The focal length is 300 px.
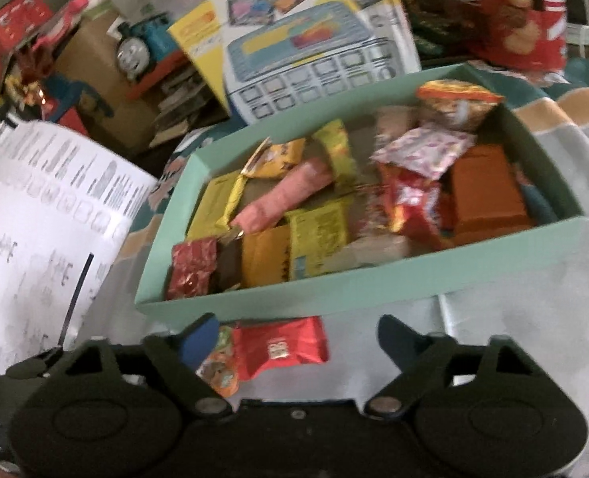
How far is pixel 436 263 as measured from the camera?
0.541 ft

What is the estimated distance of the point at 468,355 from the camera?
2.77 inches

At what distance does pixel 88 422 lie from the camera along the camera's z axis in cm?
4.0

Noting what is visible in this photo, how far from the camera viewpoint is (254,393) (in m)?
0.215

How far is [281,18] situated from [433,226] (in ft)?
1.077

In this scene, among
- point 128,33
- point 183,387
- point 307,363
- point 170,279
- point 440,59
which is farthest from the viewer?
point 128,33

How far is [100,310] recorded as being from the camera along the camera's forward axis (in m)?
0.385

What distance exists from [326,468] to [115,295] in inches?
17.60

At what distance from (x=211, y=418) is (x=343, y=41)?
1.400 ft

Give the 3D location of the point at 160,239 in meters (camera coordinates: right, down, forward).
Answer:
(-0.152, 0.000, 0.313)

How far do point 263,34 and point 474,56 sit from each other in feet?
1.076

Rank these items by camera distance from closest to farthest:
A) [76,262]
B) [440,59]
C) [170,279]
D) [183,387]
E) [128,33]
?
[183,387]
[170,279]
[440,59]
[76,262]
[128,33]

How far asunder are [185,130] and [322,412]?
673 mm

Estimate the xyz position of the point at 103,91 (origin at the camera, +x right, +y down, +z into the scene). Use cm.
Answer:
(-50.9, -39.8, 59.7)

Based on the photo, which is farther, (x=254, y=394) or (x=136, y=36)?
(x=136, y=36)

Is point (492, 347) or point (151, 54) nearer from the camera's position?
point (492, 347)

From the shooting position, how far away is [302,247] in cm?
25.2

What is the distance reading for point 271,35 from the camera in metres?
0.337

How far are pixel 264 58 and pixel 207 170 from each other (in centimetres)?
18.7

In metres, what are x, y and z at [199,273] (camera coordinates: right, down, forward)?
(-0.097, 0.034, 0.291)

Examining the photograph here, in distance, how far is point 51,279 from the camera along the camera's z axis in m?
0.376

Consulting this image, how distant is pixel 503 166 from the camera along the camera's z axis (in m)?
0.203

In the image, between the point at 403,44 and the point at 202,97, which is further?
the point at 202,97
